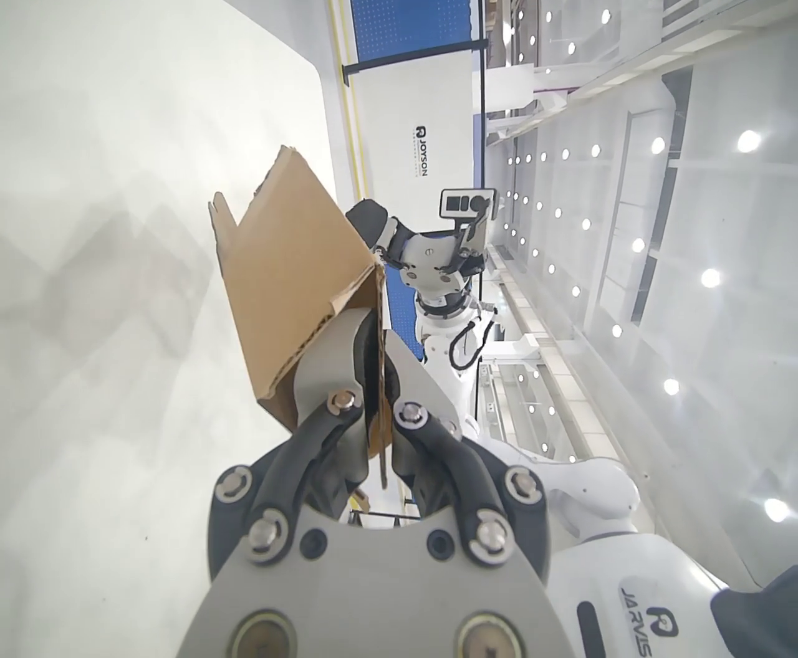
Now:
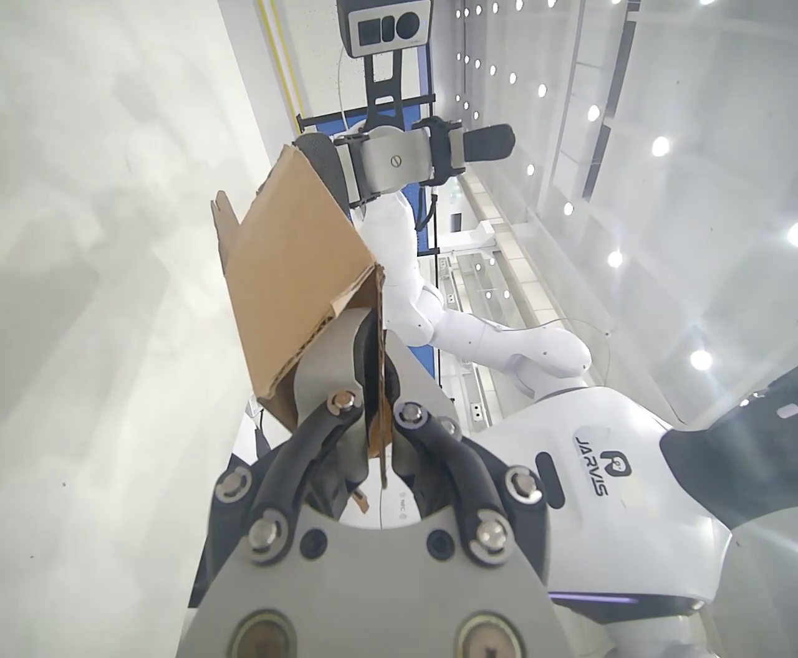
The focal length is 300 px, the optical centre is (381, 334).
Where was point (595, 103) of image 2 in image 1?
[640, 236]
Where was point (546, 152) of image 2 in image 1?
[591, 277]
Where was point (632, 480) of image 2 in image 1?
[678, 641]
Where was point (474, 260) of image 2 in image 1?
[516, 371]
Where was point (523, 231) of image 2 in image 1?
[569, 348]
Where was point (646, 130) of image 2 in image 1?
[694, 263]
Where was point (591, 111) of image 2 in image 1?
[636, 244]
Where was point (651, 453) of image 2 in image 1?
[700, 614]
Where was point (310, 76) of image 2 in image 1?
[382, 204]
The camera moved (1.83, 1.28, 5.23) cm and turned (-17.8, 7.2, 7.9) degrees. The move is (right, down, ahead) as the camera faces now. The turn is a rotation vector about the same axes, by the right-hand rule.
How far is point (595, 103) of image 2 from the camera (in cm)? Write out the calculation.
Same point in image 1: (640, 236)
Lens distortion: too large to triangulate
Depth by eye: about 376.4 cm
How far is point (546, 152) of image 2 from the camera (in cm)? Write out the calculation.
Same point in image 1: (591, 277)
Lens distortion: small
With the camera's turn undone = (591, 277) rotated by (17.8, -7.2, -7.9) degrees = (545, 151)
Disparity in x = 545 - 546 = -1 px, too small to triangulate
Depth by eye: about 477.6 cm
